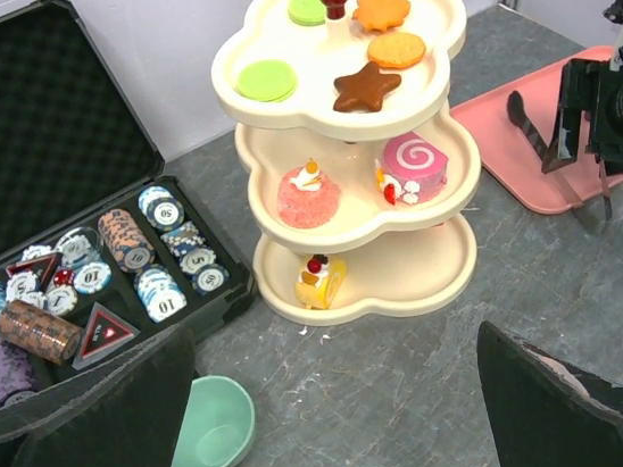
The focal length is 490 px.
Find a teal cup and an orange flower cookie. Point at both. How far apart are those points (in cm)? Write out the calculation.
Teal cup: at (216, 436), depth ≈ 45.8 cm
Orange flower cookie: at (397, 50), depth ≈ 36.5 cm
Gap in the image plane ≈ 35.6 cm
Depth gap = 45.8 - 36.5 = 9.3 cm
Distance = √(gap in the image plane² + depth gap²) = √(35.6² + 9.3²) = 36.8 cm
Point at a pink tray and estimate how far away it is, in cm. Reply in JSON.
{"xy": [507, 153], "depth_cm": 62.9}
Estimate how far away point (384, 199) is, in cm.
43.3
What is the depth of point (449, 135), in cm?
47.0
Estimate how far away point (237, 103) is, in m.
0.35
